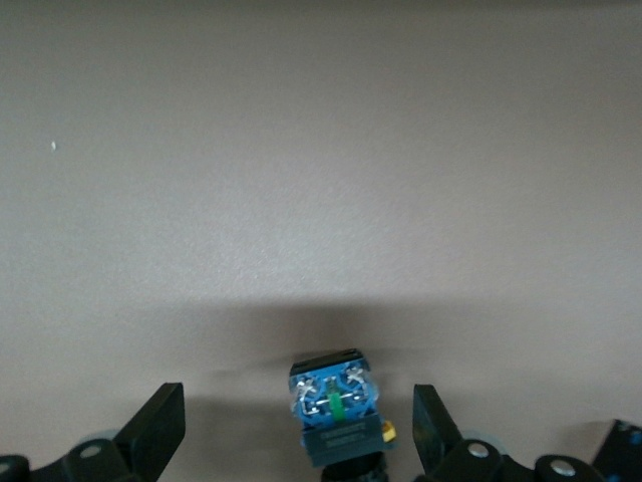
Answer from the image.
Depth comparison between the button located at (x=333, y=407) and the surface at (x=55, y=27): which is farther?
the surface at (x=55, y=27)
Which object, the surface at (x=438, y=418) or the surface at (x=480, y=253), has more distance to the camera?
the surface at (x=480, y=253)
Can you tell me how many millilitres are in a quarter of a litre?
There are 250 millilitres in a quarter of a litre.
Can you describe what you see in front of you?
I see a plain, pale grey surface with a small device near the bottom centre, which has a see-through blue body, black ends, and small green and yellow parts. My two black gripper fingers are on either side of it. The rest of the surface is almost empty, apart from a tiny white speck on the left.
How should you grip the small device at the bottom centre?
Gently, by the sides of its body
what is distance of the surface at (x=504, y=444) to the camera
0.183 meters
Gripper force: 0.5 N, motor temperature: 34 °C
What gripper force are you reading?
0.5 N
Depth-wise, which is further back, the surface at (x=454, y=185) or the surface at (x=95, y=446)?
the surface at (x=454, y=185)
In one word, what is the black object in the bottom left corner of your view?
Finger
